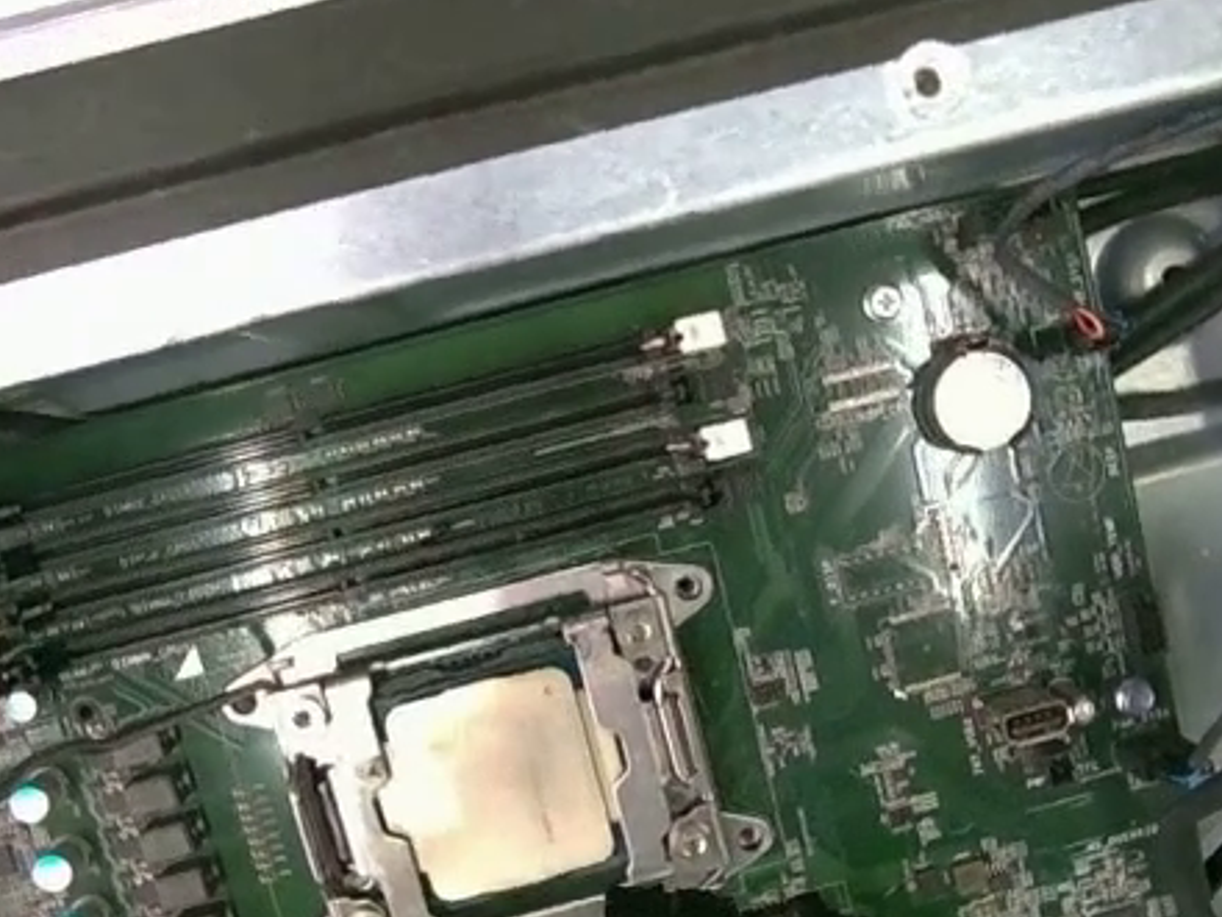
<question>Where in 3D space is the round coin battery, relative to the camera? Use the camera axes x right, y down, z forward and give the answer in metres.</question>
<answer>(0.075, -0.024, 0.224)</answer>
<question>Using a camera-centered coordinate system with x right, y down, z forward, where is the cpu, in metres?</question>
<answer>(-0.023, 0.054, 0.225)</answer>
